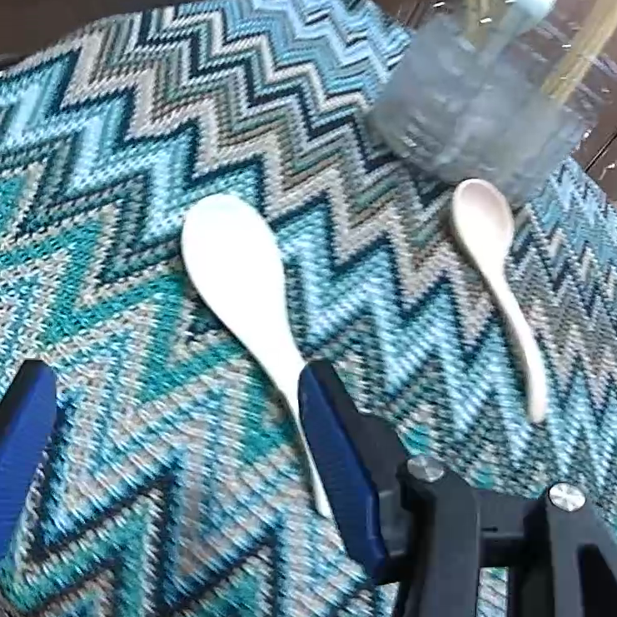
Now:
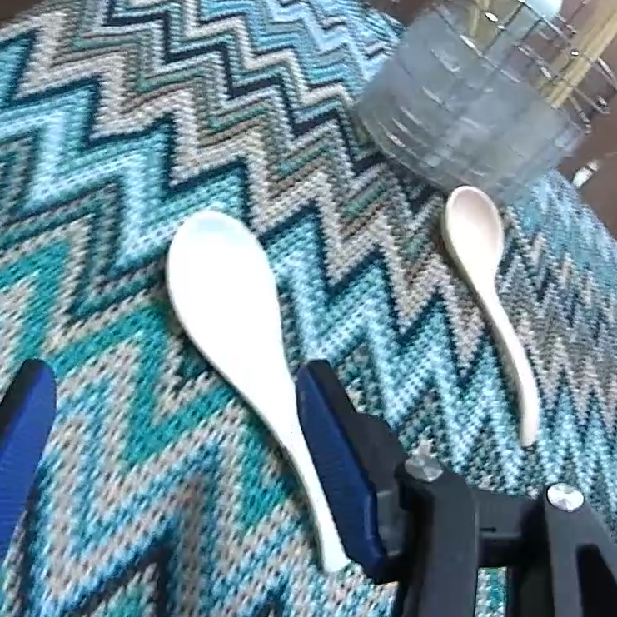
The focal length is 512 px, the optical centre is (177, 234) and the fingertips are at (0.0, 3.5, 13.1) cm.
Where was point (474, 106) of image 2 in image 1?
[475, 104]
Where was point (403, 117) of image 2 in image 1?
[413, 119]
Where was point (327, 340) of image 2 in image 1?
[330, 310]
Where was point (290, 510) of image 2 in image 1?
[288, 455]
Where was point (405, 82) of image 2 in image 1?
[412, 85]
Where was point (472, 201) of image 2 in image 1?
[480, 193]
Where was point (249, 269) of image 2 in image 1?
[259, 245]
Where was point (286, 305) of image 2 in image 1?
[293, 278]
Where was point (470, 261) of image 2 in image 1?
[478, 248]
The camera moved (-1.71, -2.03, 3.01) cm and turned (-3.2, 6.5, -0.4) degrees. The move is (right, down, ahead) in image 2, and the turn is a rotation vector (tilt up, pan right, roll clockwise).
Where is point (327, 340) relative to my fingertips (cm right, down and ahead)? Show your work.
Same point in image 1: (330, 310)
Lens distortion: small
Without the rotation = (330, 310) rotated by (3.2, -6.5, 0.4) degrees = (267, 280)
Parallax in x = 267 - 327 = -60 px
Pixels from centre = 267 - 177 = 90 px
Depth = (focal length * move right - pixels from centre * move ahead) / parallax = (512 * (-1.71) - 90 * 3.01) / (-60) = (-875.52 - 270.9) / (-60) = -1146.42 / (-60) = 19.1 cm
Right of the camera ≈ 5.9 cm
Down from the camera ≈ 4.1 cm
Offset = (right, down, depth) - fingertips = (5.9, 4.1, 19.1) - (0.0, 3.5, 13.1) = (5.9, 0.6, 6.0) cm
Between the fingers? no
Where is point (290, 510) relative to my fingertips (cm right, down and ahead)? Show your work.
Same point in image 1: (288, 455)
Lens distortion: too large to triangulate
Depth ≈ 14.7 cm
Right of the camera ≈ 3.7 cm
Down from the camera ≈ 9.0 cm
Offset = (right, down, depth) - fingertips = (3.7, 9.0, 14.7) - (0.0, 3.5, 13.1) = (3.7, 5.5, 1.6) cm
Between the fingers? no
